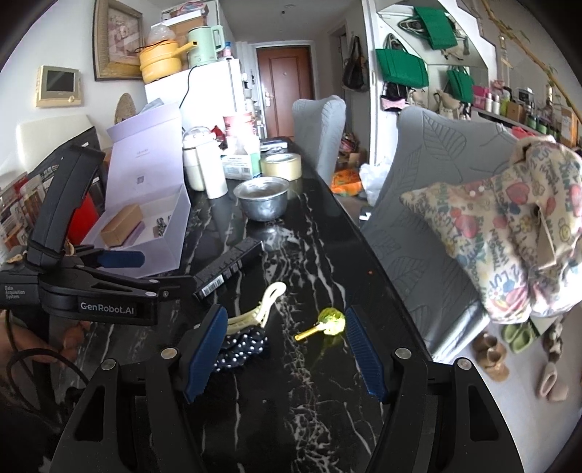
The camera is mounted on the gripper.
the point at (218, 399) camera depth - 6.4 inches
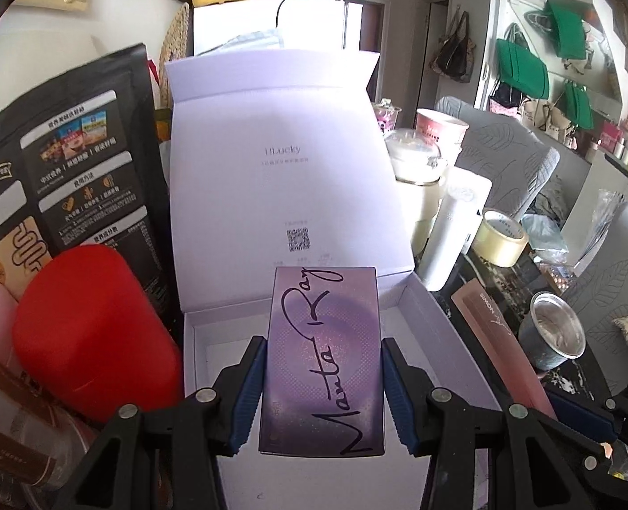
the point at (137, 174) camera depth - 7.0 inches
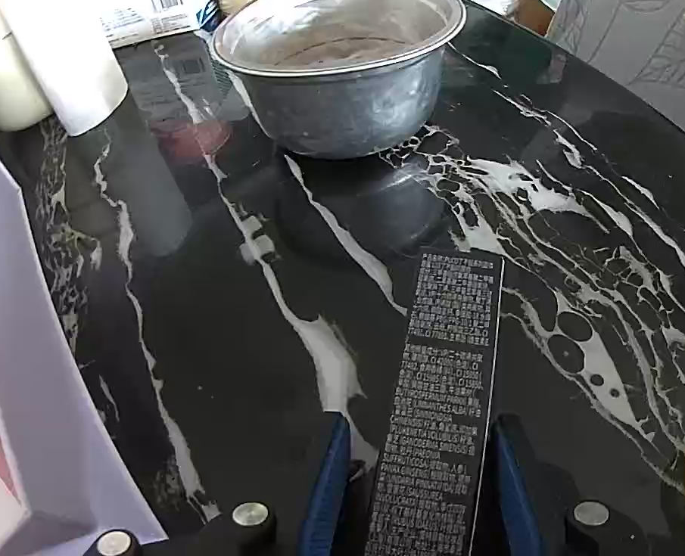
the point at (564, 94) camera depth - 8.0 inches
